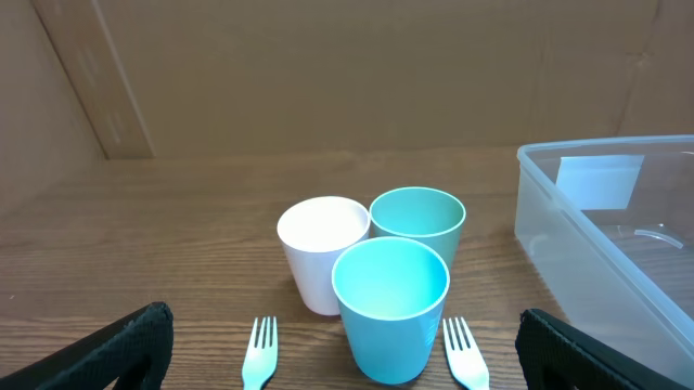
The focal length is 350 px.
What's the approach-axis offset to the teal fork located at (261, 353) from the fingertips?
4.8 inches
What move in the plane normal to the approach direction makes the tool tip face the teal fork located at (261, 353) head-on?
2.6 inches to the left, 6.3 inches down
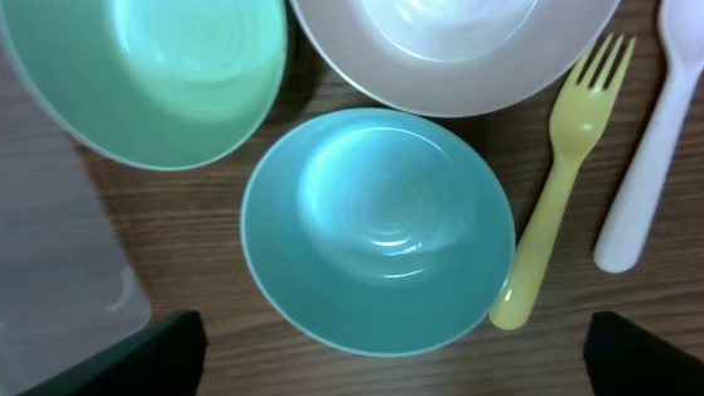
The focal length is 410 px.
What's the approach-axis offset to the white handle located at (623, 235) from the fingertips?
4.1 inches
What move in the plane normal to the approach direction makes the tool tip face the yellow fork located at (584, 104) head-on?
3.5 inches to the right, 1.1 inches up
